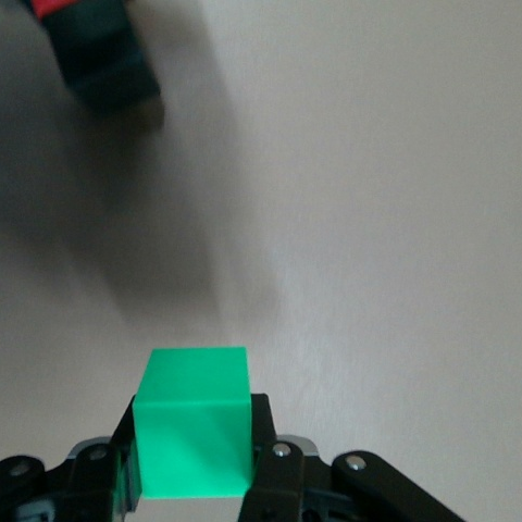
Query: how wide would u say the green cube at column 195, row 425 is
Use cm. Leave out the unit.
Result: 3.5
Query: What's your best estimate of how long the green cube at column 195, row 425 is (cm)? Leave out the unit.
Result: 4.9
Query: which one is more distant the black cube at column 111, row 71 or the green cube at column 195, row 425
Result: black cube
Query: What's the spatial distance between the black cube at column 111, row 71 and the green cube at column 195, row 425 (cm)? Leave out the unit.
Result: 14.2
